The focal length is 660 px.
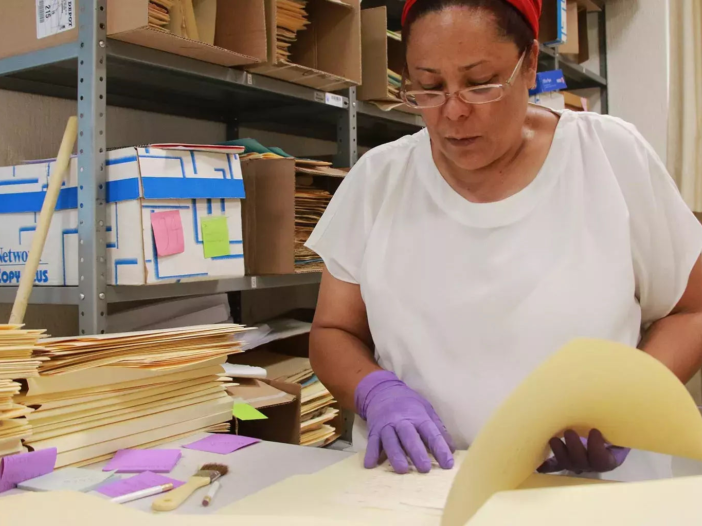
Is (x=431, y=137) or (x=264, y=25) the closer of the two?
(x=431, y=137)

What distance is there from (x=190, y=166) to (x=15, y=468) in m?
0.80

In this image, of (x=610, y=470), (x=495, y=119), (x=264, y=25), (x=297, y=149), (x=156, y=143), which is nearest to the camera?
(x=610, y=470)

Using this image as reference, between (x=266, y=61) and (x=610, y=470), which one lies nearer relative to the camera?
(x=610, y=470)

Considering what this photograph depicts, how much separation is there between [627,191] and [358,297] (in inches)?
19.0

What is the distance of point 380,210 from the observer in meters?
1.17

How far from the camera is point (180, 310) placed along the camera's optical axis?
6.27 ft

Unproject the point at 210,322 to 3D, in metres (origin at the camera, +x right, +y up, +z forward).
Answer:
(-0.41, -0.17, 1.94)

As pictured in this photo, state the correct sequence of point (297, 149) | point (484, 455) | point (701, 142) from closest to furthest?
point (484, 455)
point (297, 149)
point (701, 142)

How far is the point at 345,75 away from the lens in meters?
1.98

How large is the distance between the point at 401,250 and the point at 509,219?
0.19 metres

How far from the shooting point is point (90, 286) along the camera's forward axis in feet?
4.70

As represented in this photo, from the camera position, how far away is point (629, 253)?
1033 millimetres

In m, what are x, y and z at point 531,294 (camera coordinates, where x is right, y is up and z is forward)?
(0.28, -0.05, 1.02)

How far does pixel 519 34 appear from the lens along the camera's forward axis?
1.00m

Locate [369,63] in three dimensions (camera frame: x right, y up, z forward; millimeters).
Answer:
(63, 668, 2220)

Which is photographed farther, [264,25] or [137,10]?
[264,25]

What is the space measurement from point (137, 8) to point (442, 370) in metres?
0.96

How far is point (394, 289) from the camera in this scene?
1.10 meters

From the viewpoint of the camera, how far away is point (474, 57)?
0.97 metres

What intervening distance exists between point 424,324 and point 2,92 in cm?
133

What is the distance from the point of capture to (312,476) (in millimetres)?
800

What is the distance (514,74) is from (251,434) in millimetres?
1031
